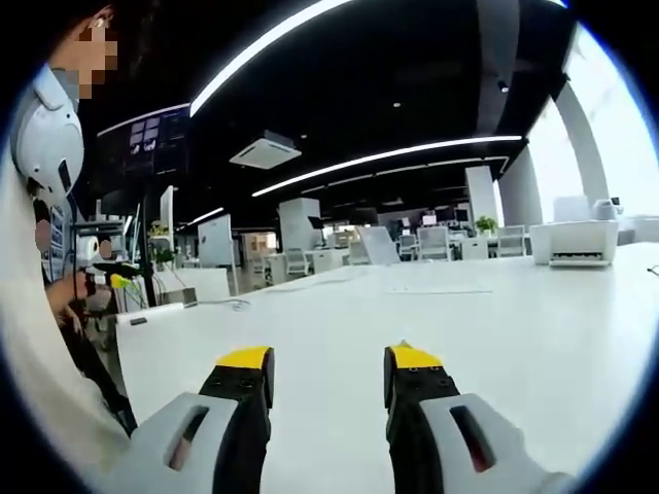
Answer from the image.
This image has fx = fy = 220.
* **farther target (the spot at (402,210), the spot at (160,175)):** The spot at (402,210)
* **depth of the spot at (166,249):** 2.55 m
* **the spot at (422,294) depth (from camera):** 0.49 m
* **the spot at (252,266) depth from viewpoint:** 4.78 m
